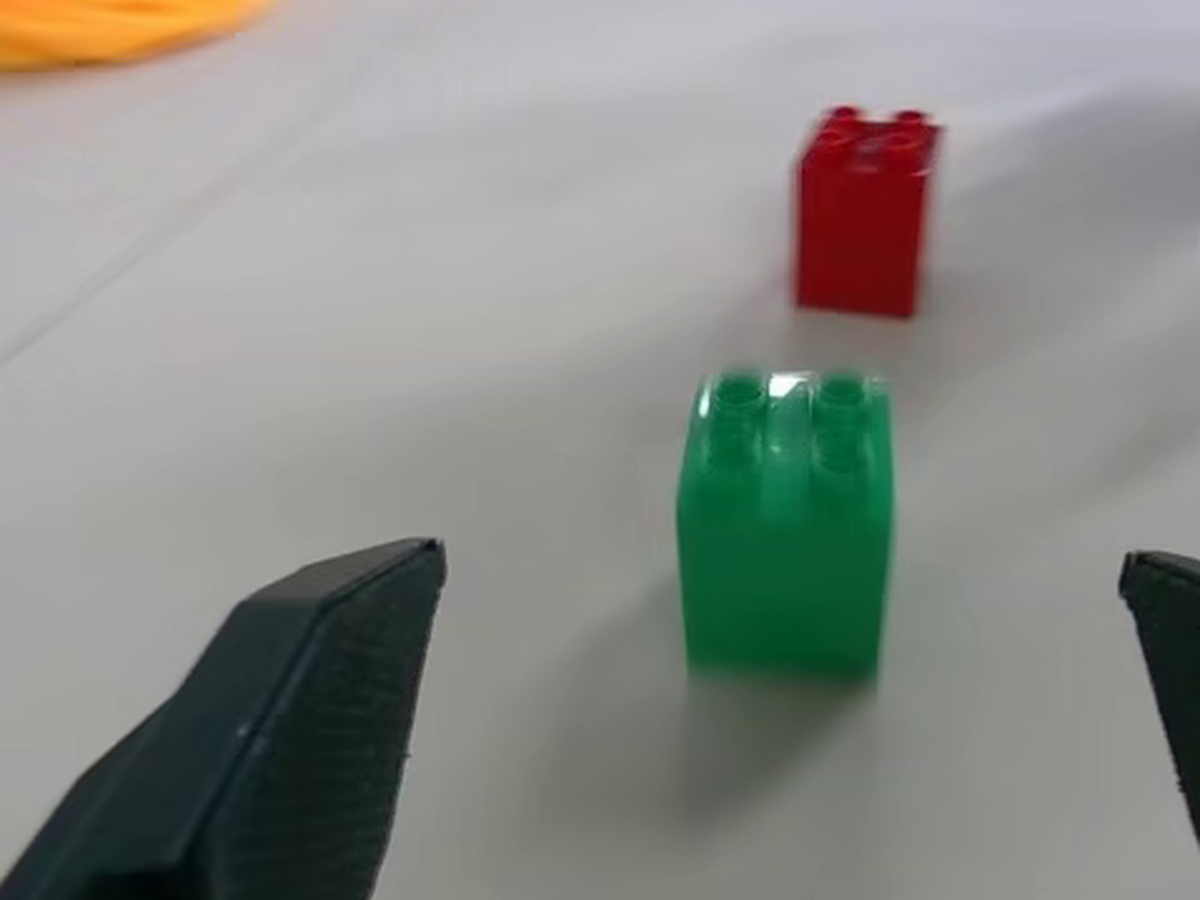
[request] Once the picture is rotated 180 degrees, which would have the larger top-origin y pixel value, the small red plastic brick at (863, 169) or the green cube at (785, 490)?
[A] the green cube
[B] the small red plastic brick
[reply] [B] the small red plastic brick
[request] Treated as a south-up map, would the green cube at (785, 490) lie to the south of the small red plastic brick at (863, 169)?
[A] no
[B] yes
[reply] [A] no
[request] In 'the small red plastic brick at (863, 169) is ___ the camera than the green cube at (785, 490)', which phrase, farther from or closer to, would make the sentence wrong?
[A] closer to
[B] farther from
[reply] [A] closer to
